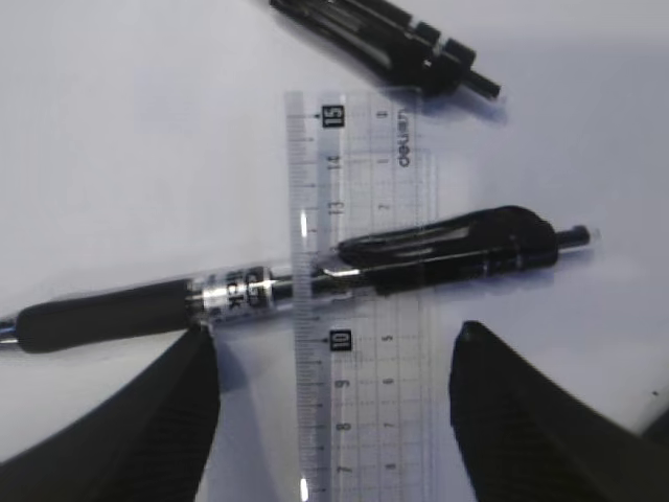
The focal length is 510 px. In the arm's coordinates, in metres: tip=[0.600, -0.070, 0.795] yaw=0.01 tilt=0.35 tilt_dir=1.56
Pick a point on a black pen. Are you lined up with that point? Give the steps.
Black pen: at (315, 276)
Spot straight below the gripper: (330, 334)
Gap right in the image: about -0.004 m
Gap up in the image: about 0.015 m
Image right, in the arm's axes = (cos(yaw), sin(yaw)) = (cos(0.01), sin(0.01)) = (1.000, 0.010)
Image up, in the arm's axes = (-sin(yaw), cos(yaw)) = (-0.010, 1.000)
Move = gap right * image right + gap up * image up = -0.004 * (1.000, 0.010) + 0.015 * (-0.010, 1.000) = (-0.004, 0.015) m
Goal = tip + move = (0.600, -0.070) + (-0.004, 0.015) = (0.596, -0.055) m
Length of the move = sqrt((-0.004)^2 + 0.015^2) = 0.016 m
Lined up (within 0.02 m)? 0.016 < 0.02, so yes
